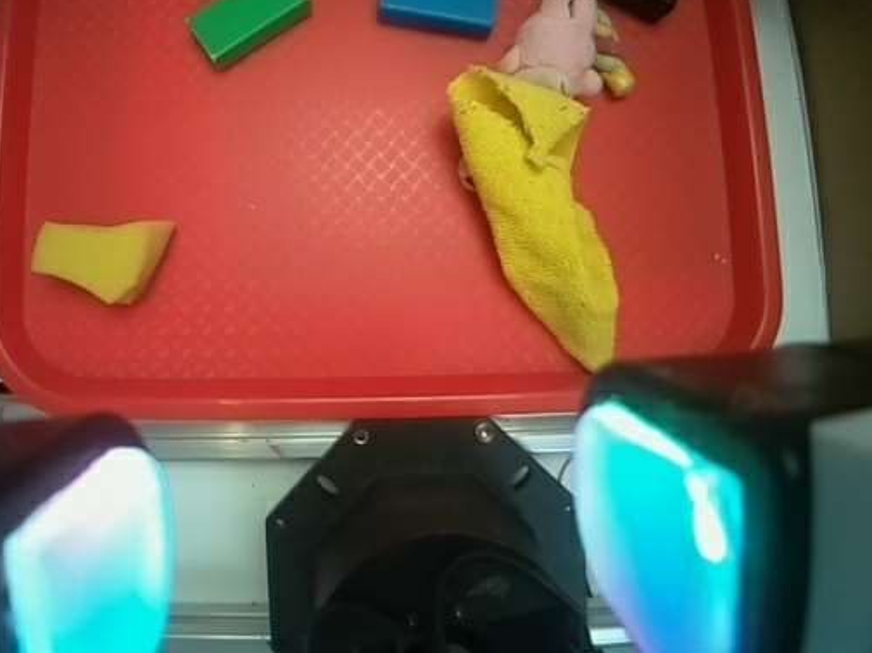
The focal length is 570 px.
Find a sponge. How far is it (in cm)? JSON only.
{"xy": [104, 258], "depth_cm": 27.2}
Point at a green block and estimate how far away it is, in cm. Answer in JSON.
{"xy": [251, 12], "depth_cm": 29.3}
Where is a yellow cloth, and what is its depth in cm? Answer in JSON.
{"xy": [543, 206], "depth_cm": 25.5}
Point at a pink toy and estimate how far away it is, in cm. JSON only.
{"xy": [558, 38], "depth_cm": 27.5}
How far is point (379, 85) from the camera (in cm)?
30.1
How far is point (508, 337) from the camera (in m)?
0.290
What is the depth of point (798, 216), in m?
0.302
